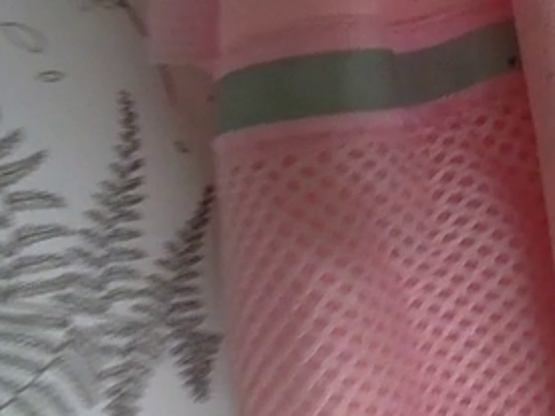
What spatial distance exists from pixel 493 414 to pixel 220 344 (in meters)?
0.075

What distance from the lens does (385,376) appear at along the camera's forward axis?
125 millimetres

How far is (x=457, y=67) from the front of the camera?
0.418 ft

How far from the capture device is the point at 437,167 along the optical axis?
12.6 cm

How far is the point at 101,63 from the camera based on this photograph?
17.3cm

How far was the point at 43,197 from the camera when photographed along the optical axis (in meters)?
0.168

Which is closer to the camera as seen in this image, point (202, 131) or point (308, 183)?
point (308, 183)

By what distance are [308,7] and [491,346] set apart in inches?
2.47

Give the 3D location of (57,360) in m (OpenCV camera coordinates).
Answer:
(-0.045, 0.032, 0.169)

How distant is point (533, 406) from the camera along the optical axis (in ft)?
0.417

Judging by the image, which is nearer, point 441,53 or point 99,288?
point 441,53

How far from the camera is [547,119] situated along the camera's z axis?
0.121 meters

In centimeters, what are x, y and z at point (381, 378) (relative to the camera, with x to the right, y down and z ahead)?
(1.7, 2.7, 12.5)

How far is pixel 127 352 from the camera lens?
176 millimetres

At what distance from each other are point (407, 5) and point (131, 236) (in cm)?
8.2

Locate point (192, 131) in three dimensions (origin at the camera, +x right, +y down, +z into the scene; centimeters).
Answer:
(-1.9, -1.7, 18.2)

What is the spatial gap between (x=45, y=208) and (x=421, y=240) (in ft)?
0.271

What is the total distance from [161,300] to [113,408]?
2.5 cm

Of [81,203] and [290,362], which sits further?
[81,203]

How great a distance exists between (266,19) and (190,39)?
0.056 meters

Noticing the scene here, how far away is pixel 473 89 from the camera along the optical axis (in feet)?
0.417
